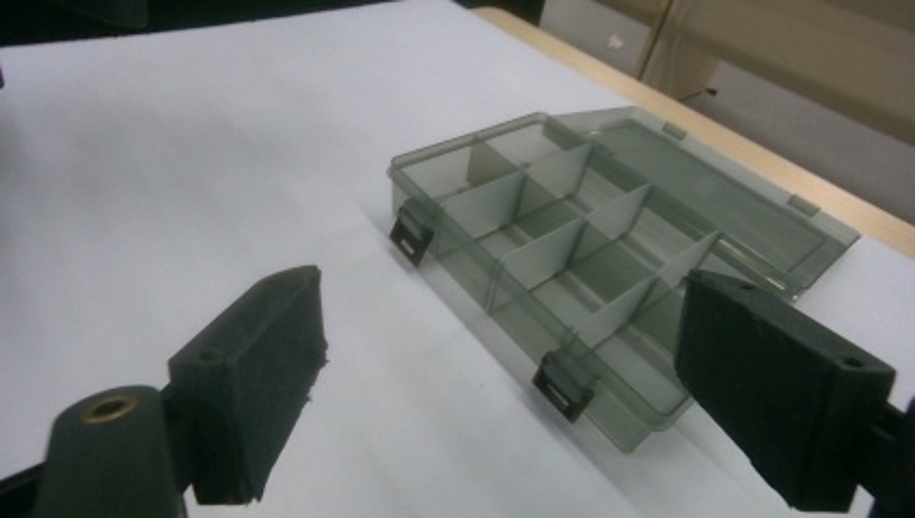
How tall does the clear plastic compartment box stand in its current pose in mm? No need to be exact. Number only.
45
